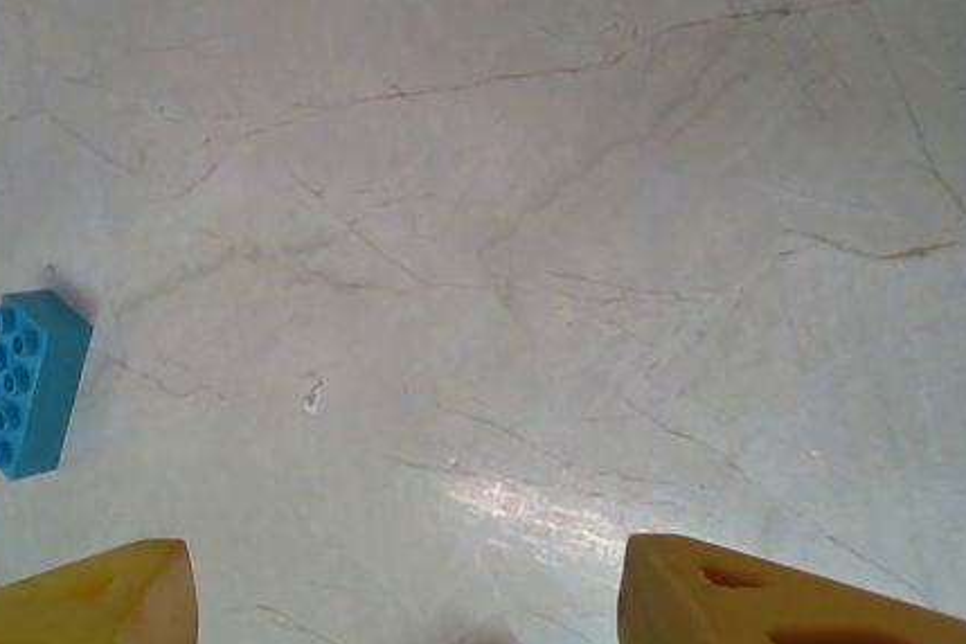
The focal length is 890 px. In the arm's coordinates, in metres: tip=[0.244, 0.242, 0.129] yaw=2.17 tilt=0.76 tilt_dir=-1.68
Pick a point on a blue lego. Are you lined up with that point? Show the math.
Blue lego: pixel (25, 379)
Where the gripper would land, going straight down: (726, 414)
Error right in the picture ≈ -0.237 m
Error up in the picture ≈ -0.006 m, ignoring height (the point only appears above the landing spot because of the viewpoint)
Picture right, in the arm's axes = (cos(yaw), sin(yaw)) = (cos(2.17), sin(2.17)) = (-0.564, 0.826)
Picture up, in the arm's axes = (-sin(yaw), cos(yaw)) = (-0.826, -0.564)
Move = error right * picture right + error up * picture up = -0.237 * (-0.564, 0.826) + (-0.006) * (-0.826, -0.564) = (0.139, -0.192) m
Target = tip + move = (0.244, 0.242) + (0.139, -0.192) = (0.383, 0.050) m
Length of the move = sqrt(0.139^2 + (-0.192)^2) = 0.237 m
Lined up (within 0.02 m)? 0.237 >= 0.02, so no
